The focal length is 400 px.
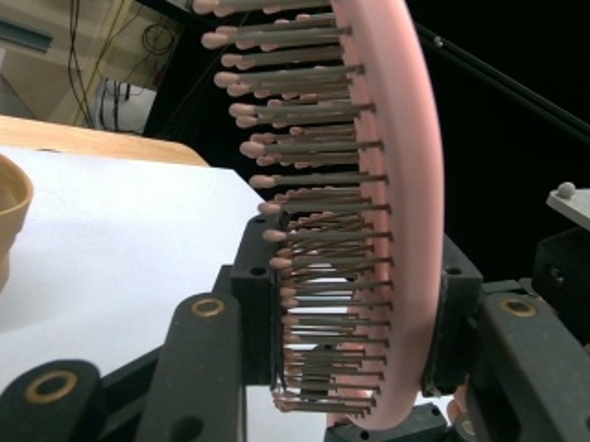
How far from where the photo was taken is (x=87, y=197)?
363mm

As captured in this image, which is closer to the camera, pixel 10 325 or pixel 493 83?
pixel 10 325

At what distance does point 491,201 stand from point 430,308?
1.050 m

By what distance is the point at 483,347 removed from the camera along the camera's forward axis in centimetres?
7.3

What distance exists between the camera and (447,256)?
0.086 metres

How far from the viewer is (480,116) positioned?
3.333 ft

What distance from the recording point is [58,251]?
0.293 meters

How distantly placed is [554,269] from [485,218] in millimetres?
939

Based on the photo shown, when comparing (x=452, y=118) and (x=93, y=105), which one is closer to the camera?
(x=452, y=118)

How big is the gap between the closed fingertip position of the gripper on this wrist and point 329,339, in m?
0.033

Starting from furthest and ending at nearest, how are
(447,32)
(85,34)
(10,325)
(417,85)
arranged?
(85,34)
(447,32)
(10,325)
(417,85)

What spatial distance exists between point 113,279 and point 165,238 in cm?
8.4

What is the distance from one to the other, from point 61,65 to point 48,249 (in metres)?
1.530

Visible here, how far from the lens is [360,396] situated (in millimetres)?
90

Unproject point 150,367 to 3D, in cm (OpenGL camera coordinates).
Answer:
(-2.6, -2.6, -7.1)

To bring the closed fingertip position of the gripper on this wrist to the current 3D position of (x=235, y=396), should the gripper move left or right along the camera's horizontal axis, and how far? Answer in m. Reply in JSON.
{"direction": "left", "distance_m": 0.018}

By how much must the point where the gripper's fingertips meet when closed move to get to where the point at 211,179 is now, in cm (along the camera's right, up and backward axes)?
(-12.4, 6.4, -43.4)

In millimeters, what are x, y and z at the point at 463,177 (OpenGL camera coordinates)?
(441, 113, -1043)

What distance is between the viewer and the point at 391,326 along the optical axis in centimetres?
7.8

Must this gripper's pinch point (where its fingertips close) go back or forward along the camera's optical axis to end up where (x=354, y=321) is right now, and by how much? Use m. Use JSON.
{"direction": "back", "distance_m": 0.032}

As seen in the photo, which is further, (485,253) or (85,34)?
(85,34)

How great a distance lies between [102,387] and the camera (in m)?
0.062

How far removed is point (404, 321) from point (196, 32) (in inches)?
57.71

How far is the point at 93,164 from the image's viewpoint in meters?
0.414

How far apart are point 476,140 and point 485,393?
3.511ft

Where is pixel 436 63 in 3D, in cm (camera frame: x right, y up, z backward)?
(38.0, 42.5, -107.4)

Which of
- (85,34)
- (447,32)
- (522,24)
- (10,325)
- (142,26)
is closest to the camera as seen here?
(10,325)
